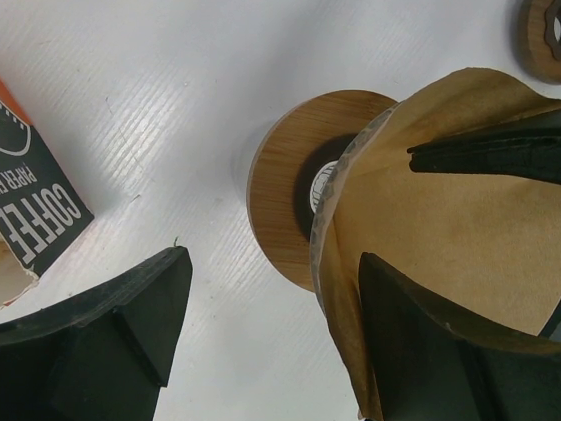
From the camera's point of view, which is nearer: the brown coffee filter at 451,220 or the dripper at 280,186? That's the brown coffee filter.
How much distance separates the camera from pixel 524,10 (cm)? Looks like 33 cm.
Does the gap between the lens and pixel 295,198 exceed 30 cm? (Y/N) N.
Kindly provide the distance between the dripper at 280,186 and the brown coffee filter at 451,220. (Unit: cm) Close to 7 cm.
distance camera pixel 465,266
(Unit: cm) The camera is 15 cm from pixel 465,266.
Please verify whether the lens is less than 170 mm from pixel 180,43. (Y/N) N.
